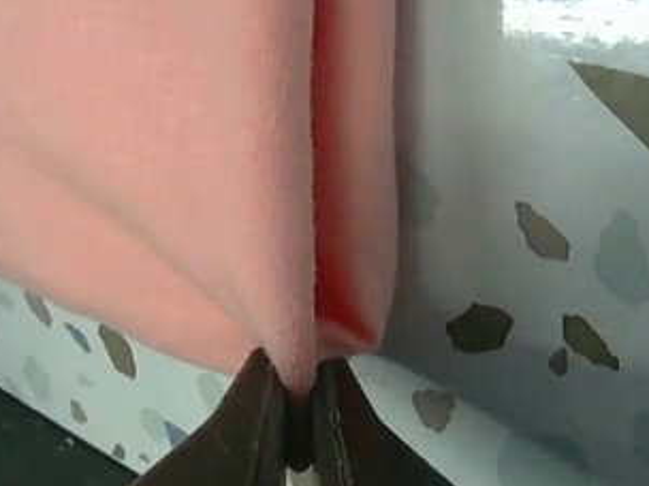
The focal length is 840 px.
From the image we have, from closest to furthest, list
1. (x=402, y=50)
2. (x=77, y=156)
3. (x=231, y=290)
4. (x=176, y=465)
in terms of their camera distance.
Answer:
1. (x=176, y=465)
2. (x=402, y=50)
3. (x=231, y=290)
4. (x=77, y=156)

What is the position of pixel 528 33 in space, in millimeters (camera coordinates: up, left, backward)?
(27, -26, -110)

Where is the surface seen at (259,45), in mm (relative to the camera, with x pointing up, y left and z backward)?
(28, 9, -121)

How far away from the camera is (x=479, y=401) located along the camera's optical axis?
144 millimetres

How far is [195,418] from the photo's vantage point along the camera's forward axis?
21.7 centimetres

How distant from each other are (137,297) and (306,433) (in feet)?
0.222

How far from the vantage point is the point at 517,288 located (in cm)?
12.8

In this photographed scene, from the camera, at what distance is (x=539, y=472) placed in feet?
0.465

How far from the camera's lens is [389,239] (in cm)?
13.5

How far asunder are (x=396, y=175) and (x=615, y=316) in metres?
0.040

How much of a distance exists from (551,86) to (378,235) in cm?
3.6

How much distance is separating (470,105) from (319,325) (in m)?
0.044

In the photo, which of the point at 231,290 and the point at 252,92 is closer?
the point at 252,92

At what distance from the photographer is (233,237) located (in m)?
0.139

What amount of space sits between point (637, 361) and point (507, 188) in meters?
0.031

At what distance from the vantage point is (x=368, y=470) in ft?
0.292

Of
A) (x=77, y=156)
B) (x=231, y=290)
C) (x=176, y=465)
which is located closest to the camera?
(x=176, y=465)

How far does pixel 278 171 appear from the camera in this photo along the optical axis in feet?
0.413

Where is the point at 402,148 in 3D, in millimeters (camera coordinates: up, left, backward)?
(15, -12, -132)

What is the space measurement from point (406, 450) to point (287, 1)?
62mm

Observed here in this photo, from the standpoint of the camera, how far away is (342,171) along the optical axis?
0.423ft

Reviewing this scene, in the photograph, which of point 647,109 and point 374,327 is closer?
point 647,109

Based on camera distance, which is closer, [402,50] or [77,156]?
[402,50]
